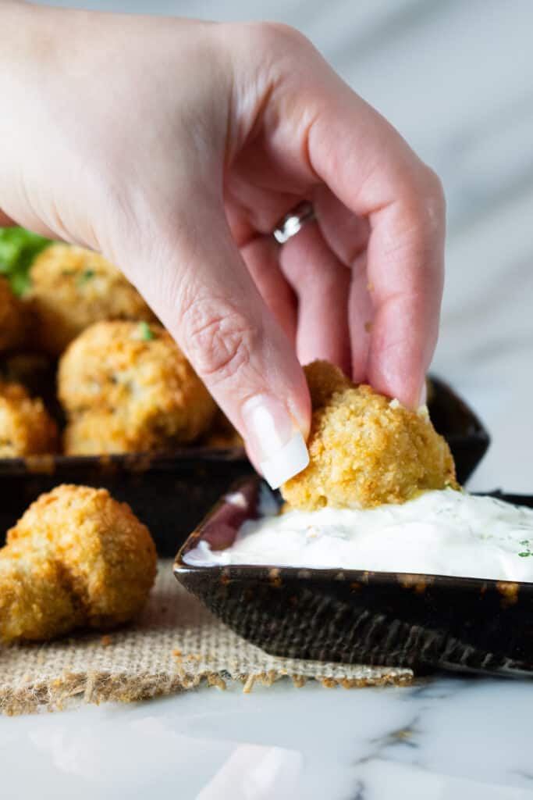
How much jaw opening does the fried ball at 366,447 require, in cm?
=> 3.2 cm wide.
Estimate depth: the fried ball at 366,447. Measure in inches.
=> 12.6 in from the camera.
